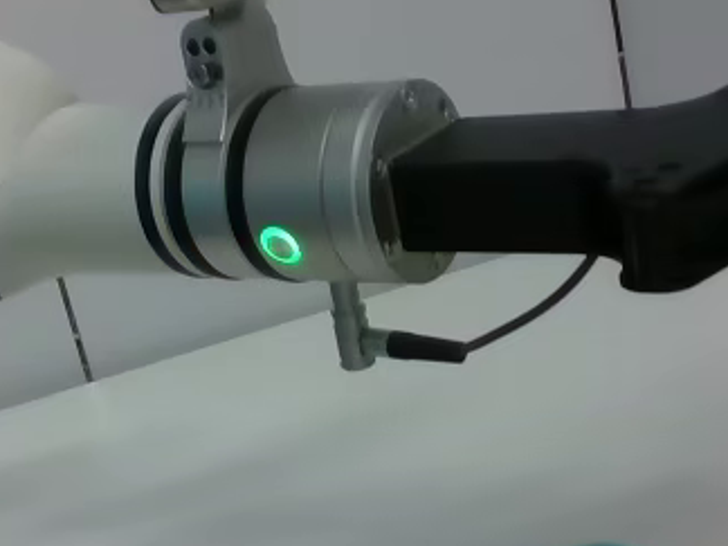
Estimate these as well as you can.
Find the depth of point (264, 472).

approximately 63.9 centimeters

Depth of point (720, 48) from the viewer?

approximately 82.7 centimeters

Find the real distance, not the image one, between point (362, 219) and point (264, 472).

approximately 27.2 centimeters

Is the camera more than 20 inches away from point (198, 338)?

yes

